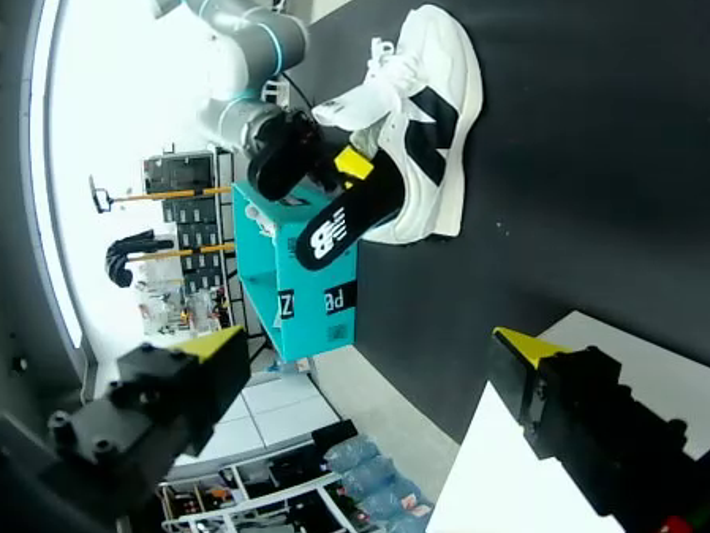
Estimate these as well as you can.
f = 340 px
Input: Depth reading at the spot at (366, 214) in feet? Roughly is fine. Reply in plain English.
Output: 1 ft or so.
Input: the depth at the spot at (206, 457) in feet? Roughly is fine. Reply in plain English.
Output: Roughly 8 ft from the viewpoint.
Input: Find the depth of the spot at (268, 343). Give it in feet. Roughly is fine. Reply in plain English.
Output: About 12 ft from the camera.
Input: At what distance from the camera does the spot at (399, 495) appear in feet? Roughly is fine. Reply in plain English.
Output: Looks like 7 ft.
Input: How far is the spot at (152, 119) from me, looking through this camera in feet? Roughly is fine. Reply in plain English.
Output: It's about 8 ft away.
